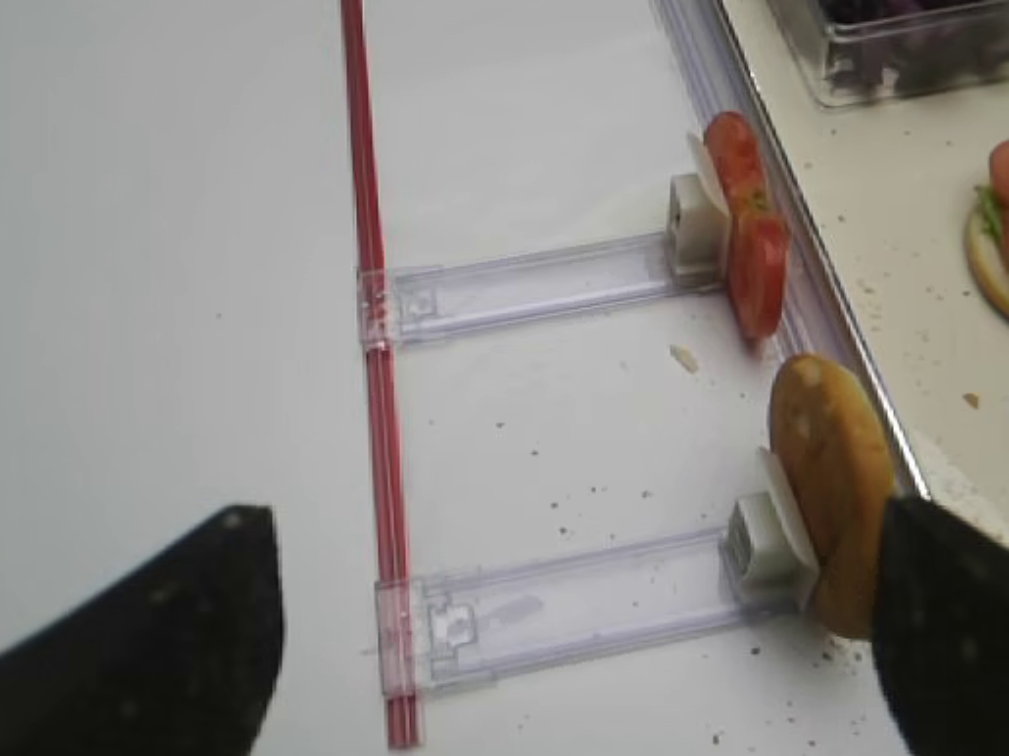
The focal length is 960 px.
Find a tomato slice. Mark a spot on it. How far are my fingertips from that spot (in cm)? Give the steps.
Where the fingertips would meet: at (581, 567), depth ≈ 12.1 cm
Tomato slice: at (759, 245), depth ≈ 34.9 cm
Forward = object depth - fingertip depth = 34.9 - 12.1 = 22.8 cm
Right of the fingertips ≈ 6.7 cm
Down from the fingertips ≈ -6.4 cm
Straight-line distance = sqrt(forward^2 + right^2 + down^2) = sqrt(22.8^2 + 6.7^2 + (-6.4)^2) = 24.6 cm
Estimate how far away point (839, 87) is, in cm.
45.1
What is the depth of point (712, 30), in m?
0.493
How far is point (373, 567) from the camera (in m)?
0.343
